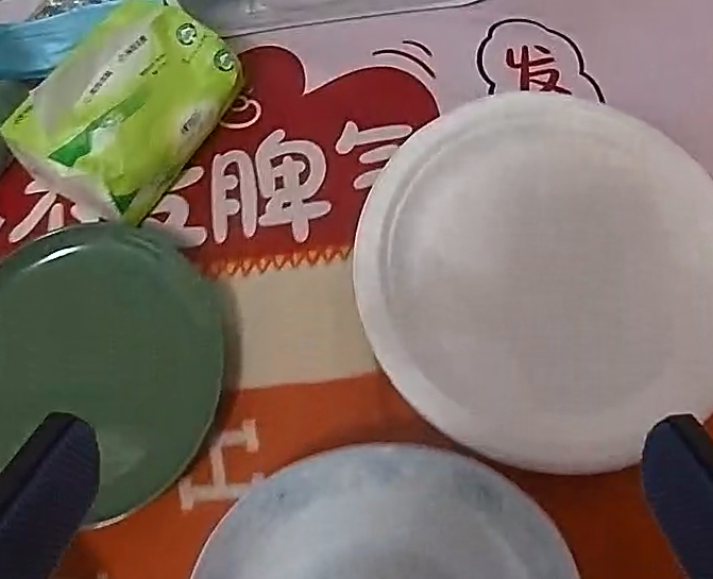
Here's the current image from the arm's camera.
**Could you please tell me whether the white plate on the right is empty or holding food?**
The white plate is empty.

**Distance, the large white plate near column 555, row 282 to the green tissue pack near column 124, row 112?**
26.6 centimeters

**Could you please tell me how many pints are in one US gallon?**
Eight pints

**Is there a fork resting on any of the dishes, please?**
No, there is no fork on any of the dishes.

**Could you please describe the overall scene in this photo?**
Several round dishes, in green, white and greyish tones, are laid out on a colourful surface decorated with Chinese characters and orange areas. A bright green and white soft package lies toward the upper left. Two dark gripper fingers reach in from the lower left and lower right edges.

